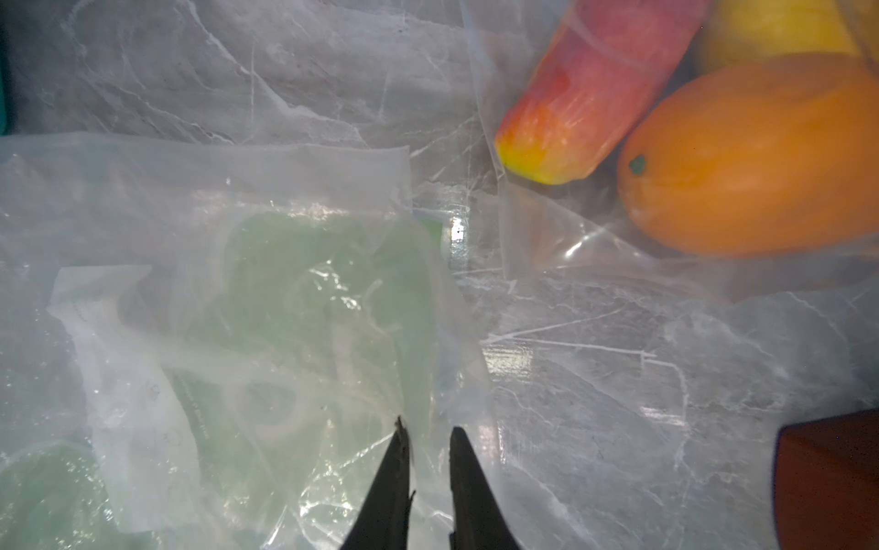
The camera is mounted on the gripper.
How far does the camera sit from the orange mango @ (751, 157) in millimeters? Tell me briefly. 107 millimeters.
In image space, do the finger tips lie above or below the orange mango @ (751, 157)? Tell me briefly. The finger tips appear below the orange mango @ (751, 157) in the shot.
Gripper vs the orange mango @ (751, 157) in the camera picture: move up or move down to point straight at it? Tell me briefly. Up from the camera's view.
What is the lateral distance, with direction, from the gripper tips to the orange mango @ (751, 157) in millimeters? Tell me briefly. Close to 111 millimeters to the right.
